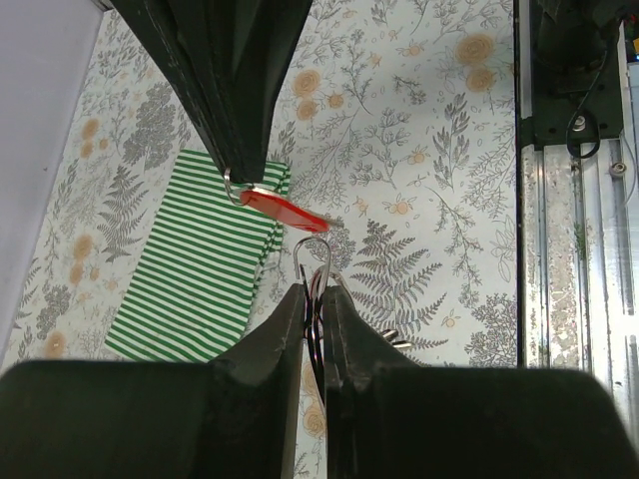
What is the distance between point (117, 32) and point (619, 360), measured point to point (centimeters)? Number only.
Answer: 87.5
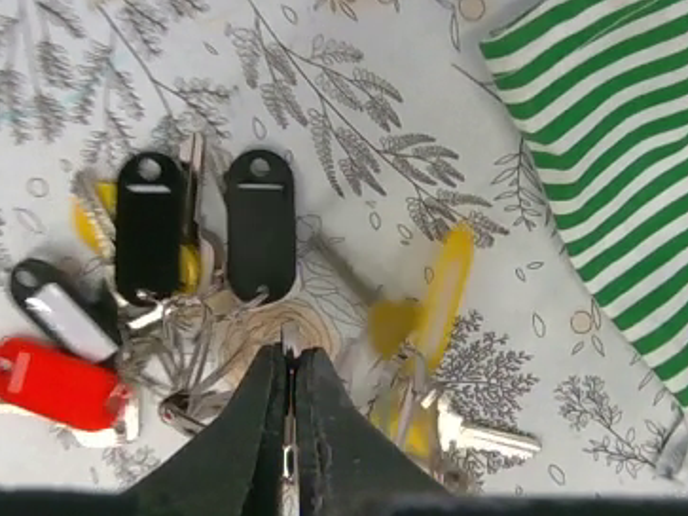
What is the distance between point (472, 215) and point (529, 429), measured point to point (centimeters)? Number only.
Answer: 7.4
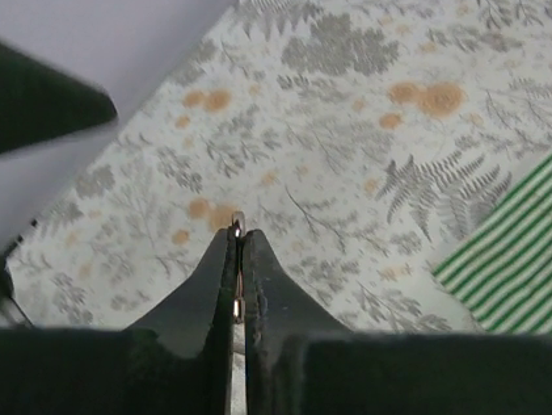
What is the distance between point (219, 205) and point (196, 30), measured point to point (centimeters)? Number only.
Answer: 35.1
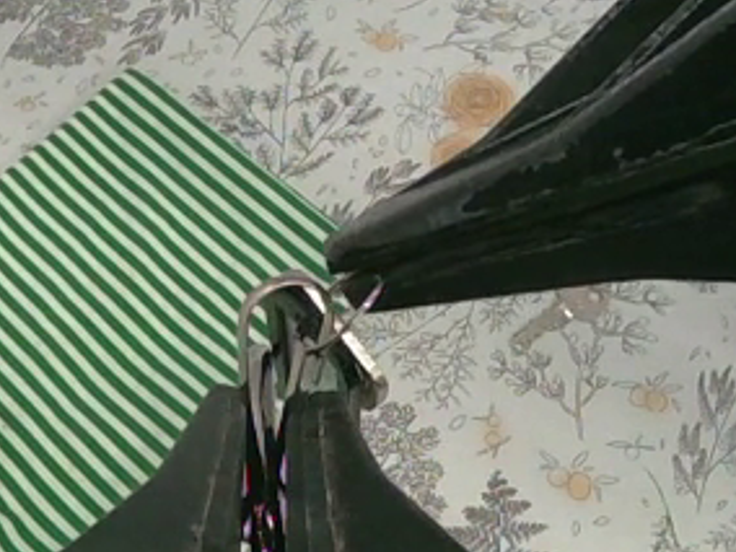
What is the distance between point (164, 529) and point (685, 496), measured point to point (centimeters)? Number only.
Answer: 41.6
